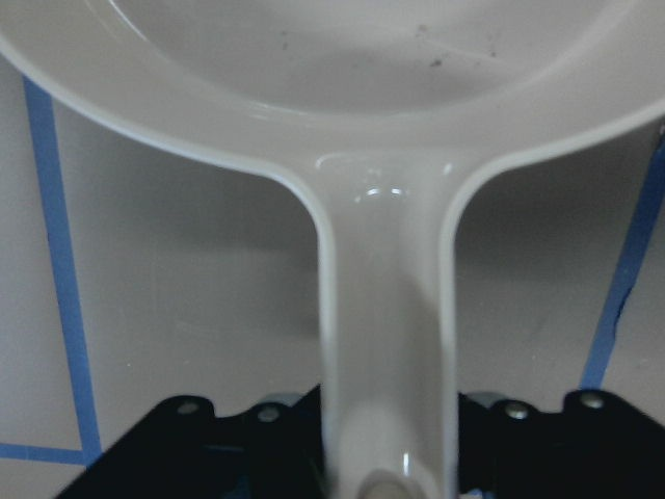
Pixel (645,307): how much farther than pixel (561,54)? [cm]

3.9 centimetres

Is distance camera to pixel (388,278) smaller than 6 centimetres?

no

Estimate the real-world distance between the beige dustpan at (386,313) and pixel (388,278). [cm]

1.1 centimetres

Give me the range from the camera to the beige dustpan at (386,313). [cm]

15.2 centimetres

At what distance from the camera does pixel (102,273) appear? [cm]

20.8 centimetres

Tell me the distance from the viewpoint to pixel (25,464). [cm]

24.9 centimetres

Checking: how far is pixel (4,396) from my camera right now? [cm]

23.4 centimetres

